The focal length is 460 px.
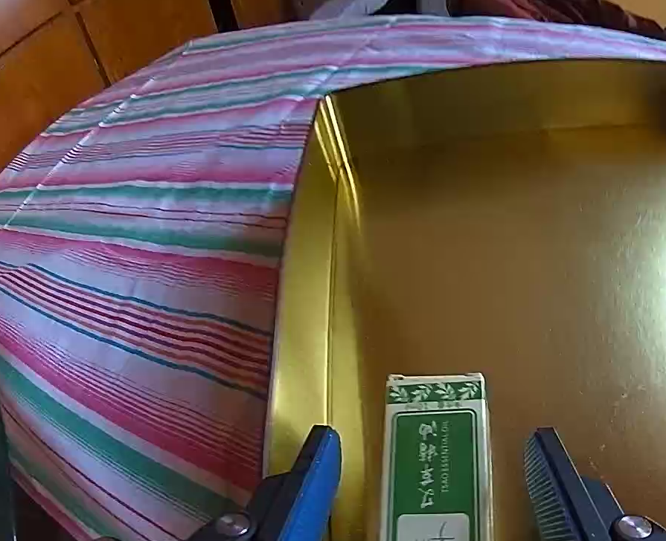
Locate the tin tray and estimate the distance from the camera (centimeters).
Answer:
(583,258), 19.2 centimeters

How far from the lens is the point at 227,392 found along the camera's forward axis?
0.651 feet

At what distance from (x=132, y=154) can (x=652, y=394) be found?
459mm

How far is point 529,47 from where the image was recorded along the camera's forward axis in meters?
0.362

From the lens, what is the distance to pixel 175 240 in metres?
0.292

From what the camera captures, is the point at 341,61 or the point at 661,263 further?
the point at 341,61

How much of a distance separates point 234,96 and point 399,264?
310 millimetres

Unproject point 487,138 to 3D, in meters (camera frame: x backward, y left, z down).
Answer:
(-0.272, -0.095, -0.087)

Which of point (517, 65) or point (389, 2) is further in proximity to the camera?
point (389, 2)

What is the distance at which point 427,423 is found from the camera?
12.6 cm

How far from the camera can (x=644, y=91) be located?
229mm

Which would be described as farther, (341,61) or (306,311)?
(341,61)

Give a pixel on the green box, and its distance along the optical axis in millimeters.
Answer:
(440,496), 110 millimeters

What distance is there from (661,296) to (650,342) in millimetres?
27

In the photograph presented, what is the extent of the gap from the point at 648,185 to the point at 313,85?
0.295 meters

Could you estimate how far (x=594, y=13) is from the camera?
44.5 centimetres

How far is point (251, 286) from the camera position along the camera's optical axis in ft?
0.790

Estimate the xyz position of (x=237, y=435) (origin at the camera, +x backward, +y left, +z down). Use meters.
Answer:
(-0.183, 0.043, 0.068)

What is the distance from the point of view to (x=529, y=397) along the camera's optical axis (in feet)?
0.514
